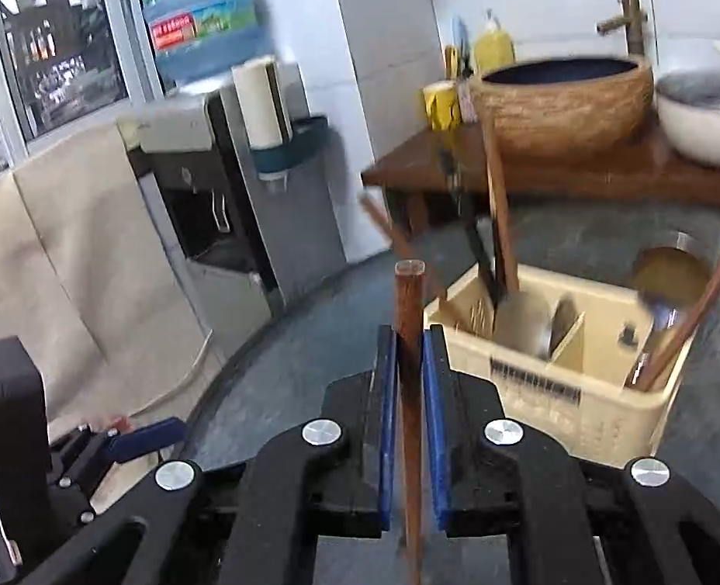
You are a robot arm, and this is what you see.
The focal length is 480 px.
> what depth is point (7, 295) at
~88.0 cm
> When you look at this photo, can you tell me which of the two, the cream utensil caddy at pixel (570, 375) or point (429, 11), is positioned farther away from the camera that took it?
point (429, 11)
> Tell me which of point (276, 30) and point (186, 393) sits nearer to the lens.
point (276, 30)
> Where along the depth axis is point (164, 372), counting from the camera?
~125.3 cm
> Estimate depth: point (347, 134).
~105.4 cm
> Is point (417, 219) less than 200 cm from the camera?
yes
